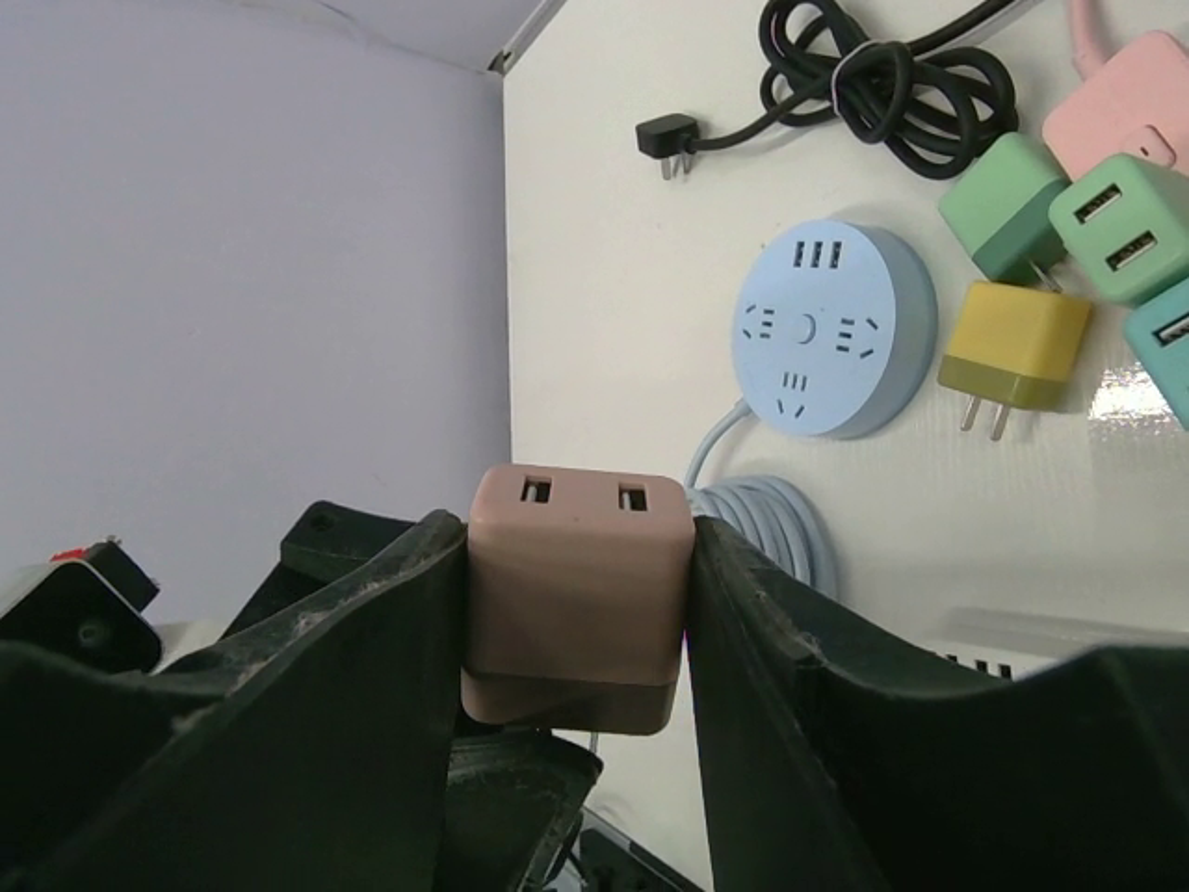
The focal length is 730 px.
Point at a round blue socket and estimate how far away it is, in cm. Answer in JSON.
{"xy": [831, 335], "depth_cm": 34.9}
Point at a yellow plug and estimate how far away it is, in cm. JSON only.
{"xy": [1013, 350], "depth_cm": 27.4}
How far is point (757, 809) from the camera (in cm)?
8.5
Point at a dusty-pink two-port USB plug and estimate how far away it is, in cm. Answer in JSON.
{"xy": [576, 595], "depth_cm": 12.2}
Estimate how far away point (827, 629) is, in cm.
8.6
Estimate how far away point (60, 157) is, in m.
0.61
